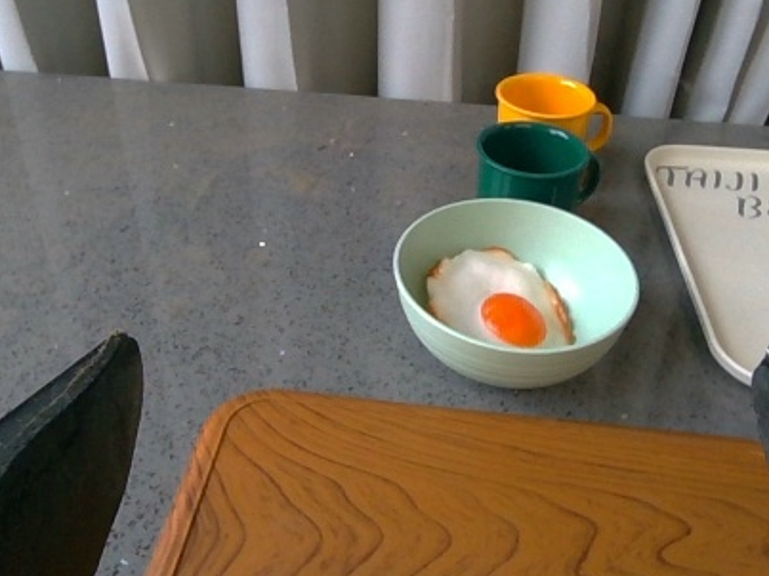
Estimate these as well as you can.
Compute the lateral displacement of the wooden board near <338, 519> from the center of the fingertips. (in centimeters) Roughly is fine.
left: 2 centimeters
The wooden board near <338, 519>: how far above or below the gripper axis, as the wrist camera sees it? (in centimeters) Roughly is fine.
down: 21 centimeters
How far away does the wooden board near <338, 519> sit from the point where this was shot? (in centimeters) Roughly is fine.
33 centimeters
